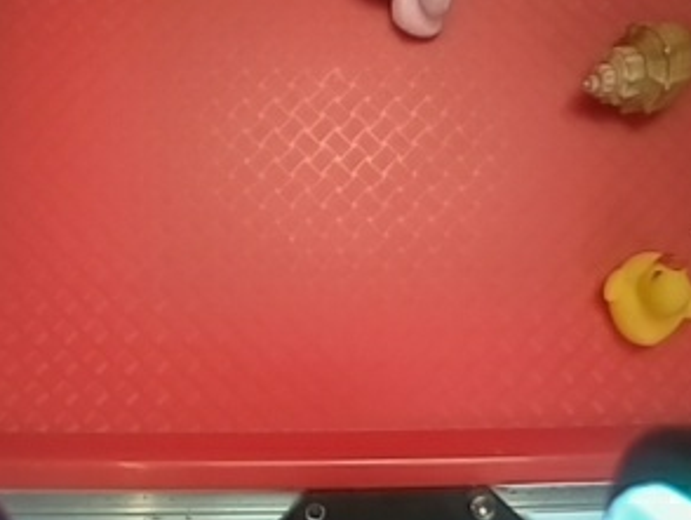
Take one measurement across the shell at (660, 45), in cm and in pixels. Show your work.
Real size ~ 2.8 cm
Endpoints: (646, 24), (688, 84)
Apparent size = sqrt((688 - 646)**2 + (84 - 24)**2) = 73 px
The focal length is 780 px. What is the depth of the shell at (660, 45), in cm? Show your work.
Distance from the camera = focal length * real size / apparent size = 780 * 2.8 / 73 = 29.9 cm
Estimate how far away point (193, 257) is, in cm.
29.9
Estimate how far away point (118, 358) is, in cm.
29.6
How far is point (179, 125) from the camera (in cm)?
30.4
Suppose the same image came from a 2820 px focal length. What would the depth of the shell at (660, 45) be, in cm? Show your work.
Distance from the camera = focal length * real size / apparent size = 2820 * 2.8 / 73 = 108.2 cm
